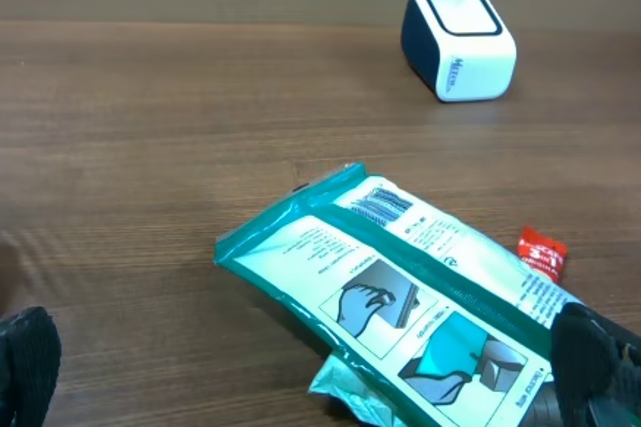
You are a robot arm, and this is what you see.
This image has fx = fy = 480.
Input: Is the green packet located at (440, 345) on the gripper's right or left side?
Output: Right!
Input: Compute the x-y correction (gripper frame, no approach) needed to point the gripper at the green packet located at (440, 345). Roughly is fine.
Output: Shift 6 centimetres right and 10 centimetres down.
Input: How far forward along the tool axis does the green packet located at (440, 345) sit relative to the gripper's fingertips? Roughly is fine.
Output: About 9 centimetres along the axis.
